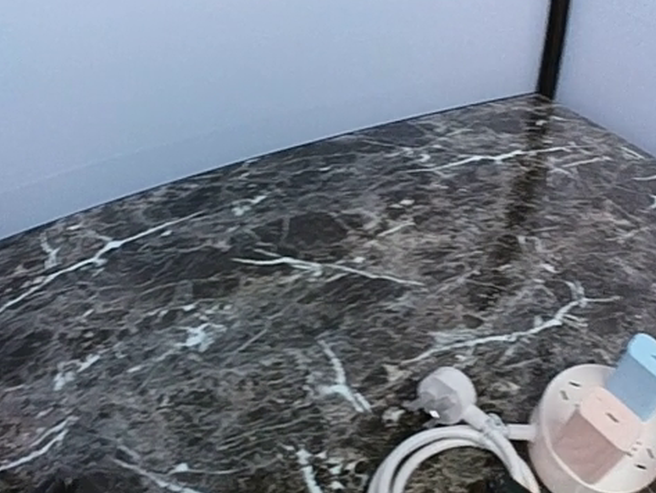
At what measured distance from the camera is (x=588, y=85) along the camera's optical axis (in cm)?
76.2

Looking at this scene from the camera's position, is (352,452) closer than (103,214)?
Yes

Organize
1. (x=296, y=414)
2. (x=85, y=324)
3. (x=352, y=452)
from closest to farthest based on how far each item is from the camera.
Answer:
(x=352, y=452) → (x=296, y=414) → (x=85, y=324)

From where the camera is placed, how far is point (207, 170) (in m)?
0.59

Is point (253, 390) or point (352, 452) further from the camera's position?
point (253, 390)

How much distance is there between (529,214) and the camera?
49.1cm

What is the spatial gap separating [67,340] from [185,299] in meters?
0.11

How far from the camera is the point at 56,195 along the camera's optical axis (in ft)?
1.62

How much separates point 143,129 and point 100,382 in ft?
1.02

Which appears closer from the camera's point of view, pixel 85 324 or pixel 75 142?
pixel 85 324

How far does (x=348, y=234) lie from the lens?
0.46 metres

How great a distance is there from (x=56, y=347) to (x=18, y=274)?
0.411ft

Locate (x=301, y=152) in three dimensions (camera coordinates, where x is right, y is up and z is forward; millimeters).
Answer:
(-32, 118, 591)

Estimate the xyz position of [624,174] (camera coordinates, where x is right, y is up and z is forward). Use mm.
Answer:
(416, 101, 573)

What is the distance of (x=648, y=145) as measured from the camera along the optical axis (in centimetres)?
68.8

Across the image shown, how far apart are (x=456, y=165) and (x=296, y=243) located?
0.796 ft

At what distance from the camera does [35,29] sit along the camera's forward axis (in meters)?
0.39

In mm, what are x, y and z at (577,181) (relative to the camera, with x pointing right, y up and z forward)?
(321, 83, 552)

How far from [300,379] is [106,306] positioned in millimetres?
185

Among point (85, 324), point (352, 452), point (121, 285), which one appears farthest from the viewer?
point (121, 285)

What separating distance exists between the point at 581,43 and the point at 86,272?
867mm

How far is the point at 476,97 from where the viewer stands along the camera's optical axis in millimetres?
764

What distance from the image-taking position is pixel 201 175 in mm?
548
